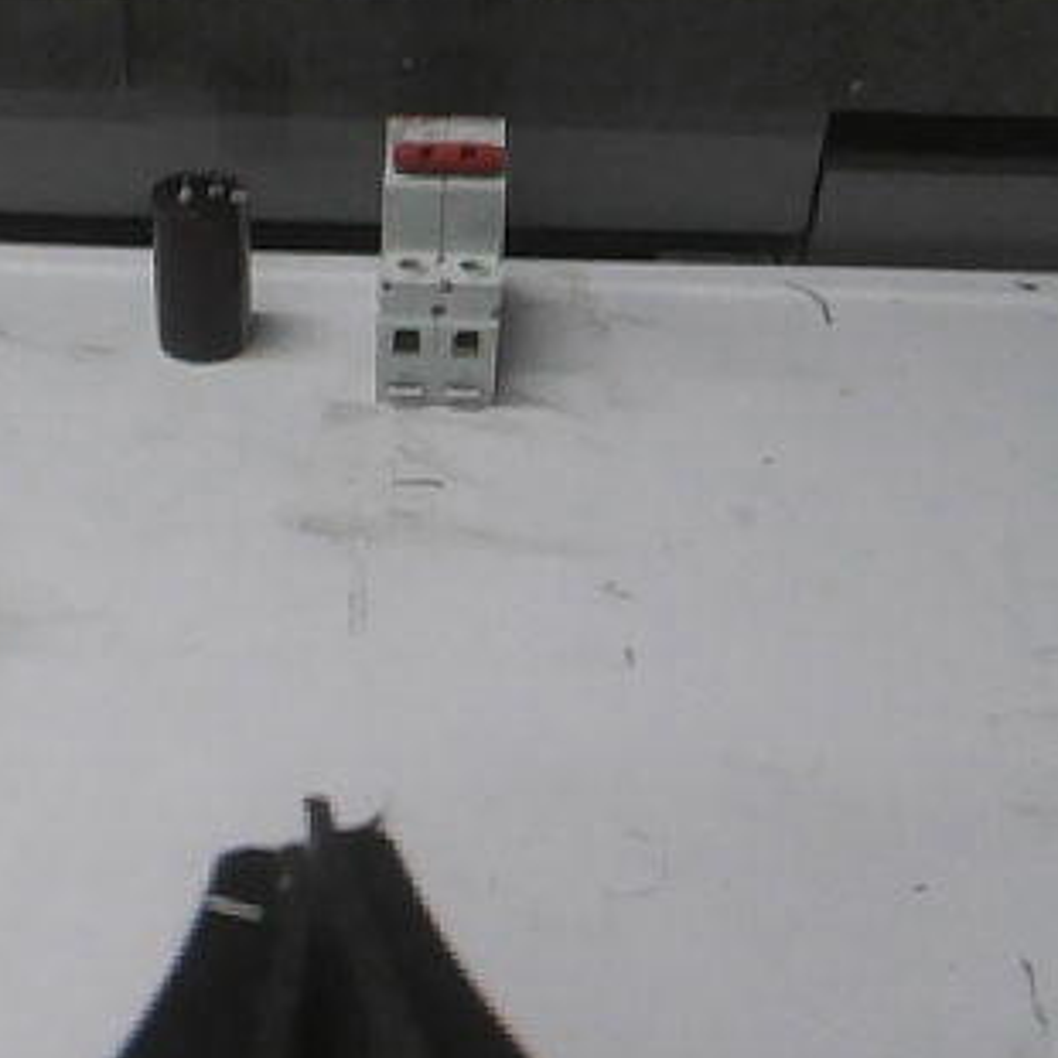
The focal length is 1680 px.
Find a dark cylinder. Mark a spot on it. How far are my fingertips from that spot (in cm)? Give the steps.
Where the fingertips would meet: at (326, 971), depth ~ 11.7 cm
Dark cylinder: at (199, 209), depth ~ 50.1 cm
Forward = object depth - fingertip depth = 50.1 - 11.7 = 38.4 cm
Right of the fingertips ~ -2.8 cm
Down from the fingertips ~ -12.2 cm
Total distance = sqrt(forward**2 + right**2 + down**2) = sqrt(38.4**2 + (-2.8)**2 + (-12.2)**2) = 40.4 cm
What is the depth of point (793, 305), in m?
0.551
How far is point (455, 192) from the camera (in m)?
0.480
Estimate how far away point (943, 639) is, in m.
0.416
